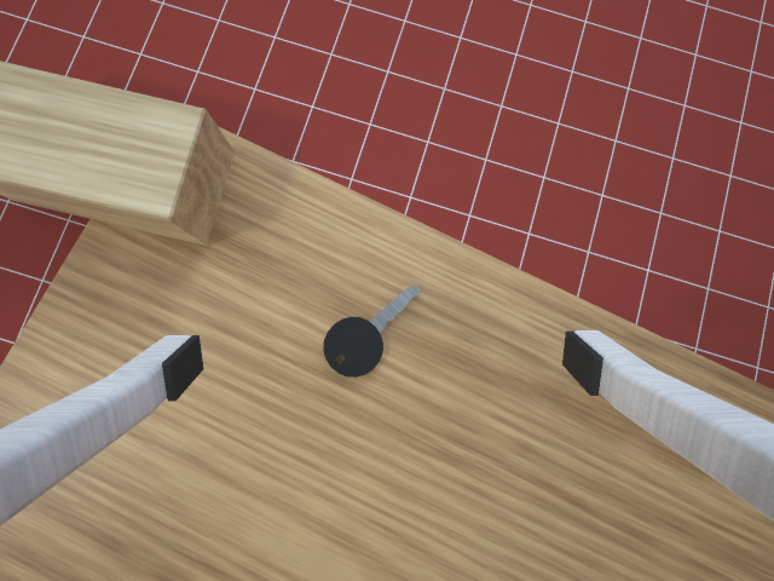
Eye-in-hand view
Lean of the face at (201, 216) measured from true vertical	0°
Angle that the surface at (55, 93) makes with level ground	0°
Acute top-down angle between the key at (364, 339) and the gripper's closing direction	59°
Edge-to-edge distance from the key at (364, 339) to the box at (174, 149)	6.7cm
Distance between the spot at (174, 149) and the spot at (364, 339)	10.5cm
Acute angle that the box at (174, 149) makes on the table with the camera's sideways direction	13°
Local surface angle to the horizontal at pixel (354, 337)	0°
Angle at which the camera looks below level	81°
